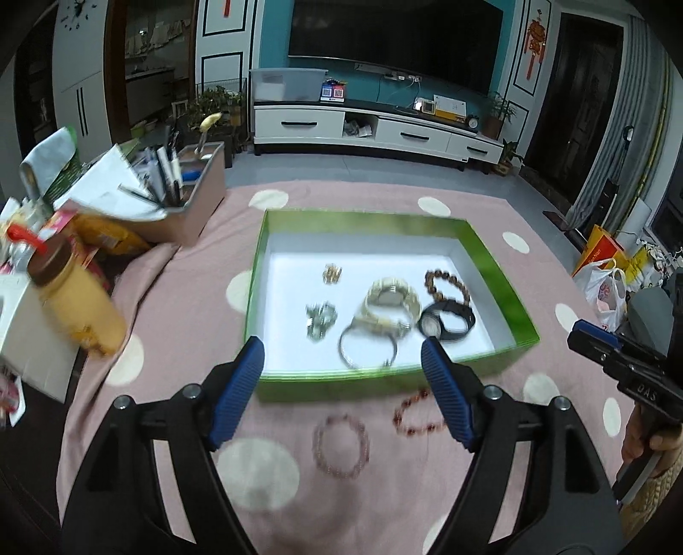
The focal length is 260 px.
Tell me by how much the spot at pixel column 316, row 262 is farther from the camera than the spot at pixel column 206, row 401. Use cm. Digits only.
27.5

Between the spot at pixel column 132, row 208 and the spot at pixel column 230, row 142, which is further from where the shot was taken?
spot at pixel column 230, row 142

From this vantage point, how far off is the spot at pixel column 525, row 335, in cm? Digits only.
22.2

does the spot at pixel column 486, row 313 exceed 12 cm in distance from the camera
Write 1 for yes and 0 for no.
1

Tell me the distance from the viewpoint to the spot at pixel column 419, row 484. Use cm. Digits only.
16.6

